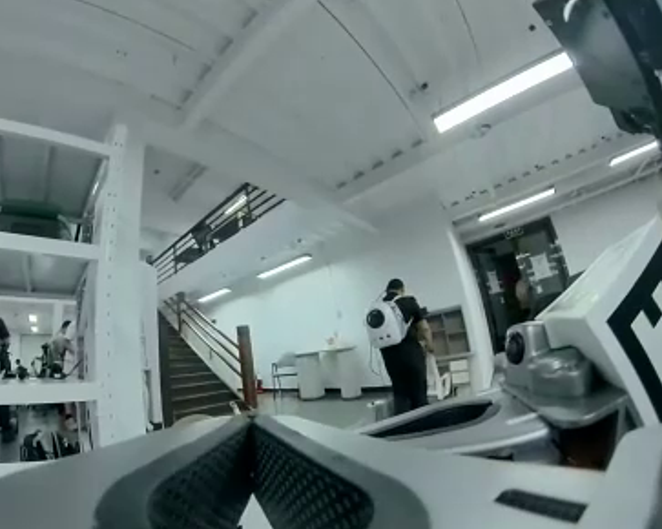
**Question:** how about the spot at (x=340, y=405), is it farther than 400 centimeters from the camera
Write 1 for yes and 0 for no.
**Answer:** 0

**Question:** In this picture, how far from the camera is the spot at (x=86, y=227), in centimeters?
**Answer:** 102.6 centimeters

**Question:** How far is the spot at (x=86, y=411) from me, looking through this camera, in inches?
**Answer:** 29.2 inches

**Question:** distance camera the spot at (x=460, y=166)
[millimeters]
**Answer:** 3387 millimeters

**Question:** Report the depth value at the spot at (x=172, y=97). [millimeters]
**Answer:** 1583 millimeters

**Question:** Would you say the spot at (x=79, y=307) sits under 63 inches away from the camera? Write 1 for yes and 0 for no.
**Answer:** 1

